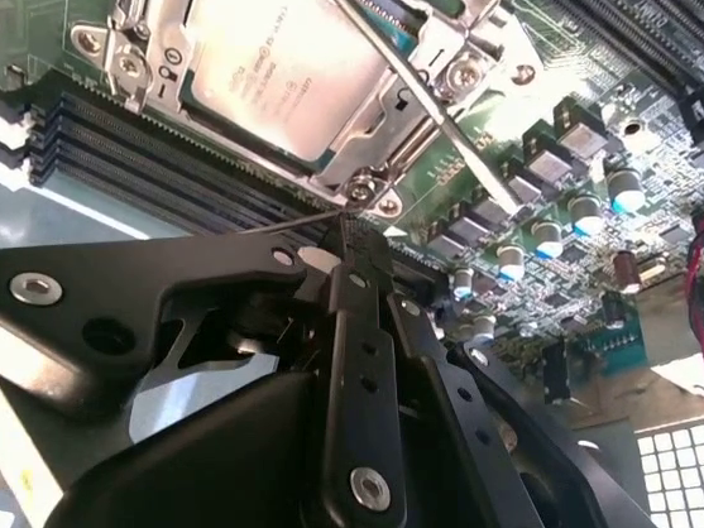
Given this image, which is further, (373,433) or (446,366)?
(446,366)

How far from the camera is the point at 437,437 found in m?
0.083

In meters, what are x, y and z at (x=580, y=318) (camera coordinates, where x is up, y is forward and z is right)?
(-0.021, 0.190, 0.086)

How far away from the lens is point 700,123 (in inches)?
4.20

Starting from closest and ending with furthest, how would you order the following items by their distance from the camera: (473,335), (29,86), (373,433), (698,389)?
(373,433) < (29,86) < (698,389) < (473,335)

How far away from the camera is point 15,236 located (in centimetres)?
15.7

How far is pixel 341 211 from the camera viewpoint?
162mm

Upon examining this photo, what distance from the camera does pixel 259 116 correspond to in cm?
13.0

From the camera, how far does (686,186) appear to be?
136 millimetres

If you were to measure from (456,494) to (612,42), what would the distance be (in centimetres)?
9.8

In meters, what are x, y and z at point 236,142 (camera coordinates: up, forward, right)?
(0.035, 0.144, -0.033)

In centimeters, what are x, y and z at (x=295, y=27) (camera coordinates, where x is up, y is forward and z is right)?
(5.2, 10.9, -1.3)

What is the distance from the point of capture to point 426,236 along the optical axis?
0.168 meters

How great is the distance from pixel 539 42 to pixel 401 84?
31 mm

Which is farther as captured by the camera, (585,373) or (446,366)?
(585,373)

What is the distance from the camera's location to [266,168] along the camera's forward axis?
0.500 ft

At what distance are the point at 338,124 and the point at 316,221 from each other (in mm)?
44

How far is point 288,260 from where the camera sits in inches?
4.42

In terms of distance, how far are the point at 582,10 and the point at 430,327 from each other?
0.076m

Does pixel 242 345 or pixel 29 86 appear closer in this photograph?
pixel 242 345

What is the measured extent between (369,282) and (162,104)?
0.074m

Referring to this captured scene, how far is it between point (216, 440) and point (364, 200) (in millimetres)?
99

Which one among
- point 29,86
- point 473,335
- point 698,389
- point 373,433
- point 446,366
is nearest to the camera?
point 373,433
